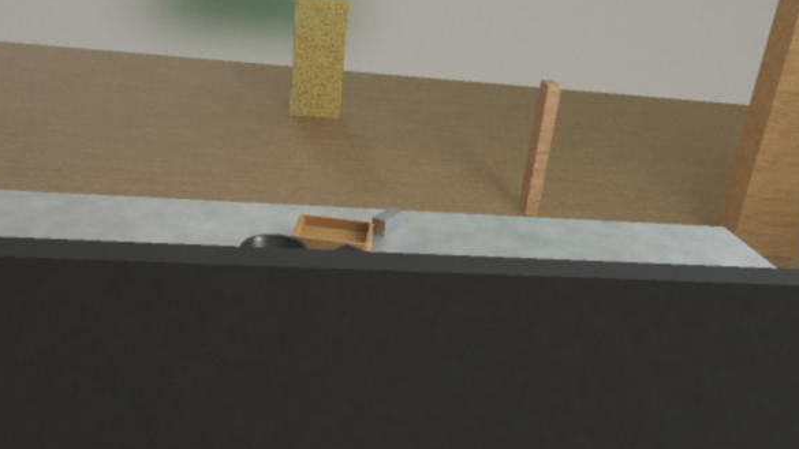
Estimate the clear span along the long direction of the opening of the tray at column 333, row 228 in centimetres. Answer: 9
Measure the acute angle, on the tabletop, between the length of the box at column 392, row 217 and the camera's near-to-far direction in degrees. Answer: 26
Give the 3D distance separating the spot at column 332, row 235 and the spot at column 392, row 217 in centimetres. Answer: 9
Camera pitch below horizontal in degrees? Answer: 22
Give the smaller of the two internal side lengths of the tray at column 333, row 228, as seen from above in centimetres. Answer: 7
